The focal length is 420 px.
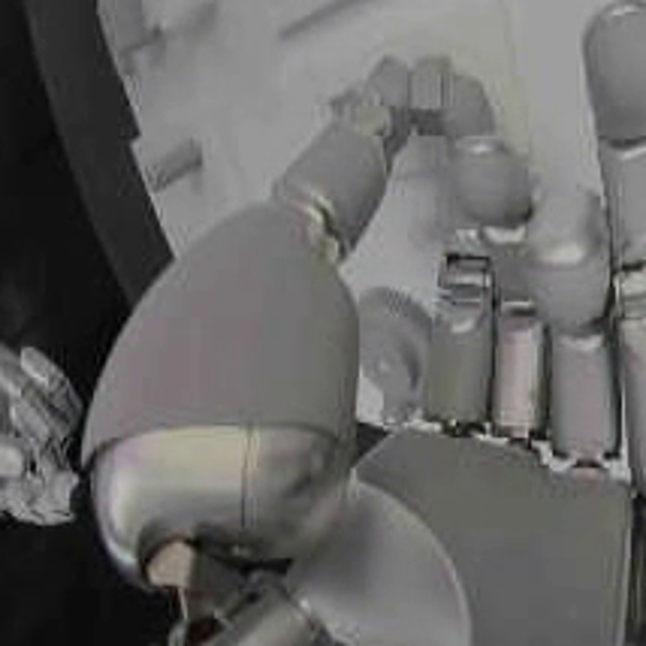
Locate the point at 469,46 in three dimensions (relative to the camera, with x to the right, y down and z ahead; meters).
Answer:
(0.049, -0.076, 0.120)

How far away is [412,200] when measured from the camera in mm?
179

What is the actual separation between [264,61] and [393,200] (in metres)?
0.09

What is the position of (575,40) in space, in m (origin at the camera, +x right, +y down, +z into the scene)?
(0.082, -0.072, 0.103)

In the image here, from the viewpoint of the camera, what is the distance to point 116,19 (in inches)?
8.99

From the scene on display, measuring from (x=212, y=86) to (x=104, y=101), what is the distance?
243 mm

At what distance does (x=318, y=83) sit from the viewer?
0.17 meters

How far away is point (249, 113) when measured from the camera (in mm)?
222

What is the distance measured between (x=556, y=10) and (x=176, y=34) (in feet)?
0.77

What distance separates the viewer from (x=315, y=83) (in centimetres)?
17.6

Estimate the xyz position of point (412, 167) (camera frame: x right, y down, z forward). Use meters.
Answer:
(0.037, -0.052, 0.163)

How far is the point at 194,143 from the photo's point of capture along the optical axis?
25.4cm

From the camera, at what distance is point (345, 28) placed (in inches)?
6.20

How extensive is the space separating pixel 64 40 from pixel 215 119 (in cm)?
35.6

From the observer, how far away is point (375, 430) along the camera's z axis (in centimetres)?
31.1

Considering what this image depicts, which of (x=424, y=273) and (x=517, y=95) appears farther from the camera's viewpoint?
(x=424, y=273)

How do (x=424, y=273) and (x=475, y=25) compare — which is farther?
(x=424, y=273)

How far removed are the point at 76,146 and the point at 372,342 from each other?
0.55 meters

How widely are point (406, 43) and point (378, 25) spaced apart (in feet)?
0.07

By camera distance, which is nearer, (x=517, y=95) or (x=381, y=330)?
(x=517, y=95)

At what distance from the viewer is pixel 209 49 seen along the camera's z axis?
0.22 metres
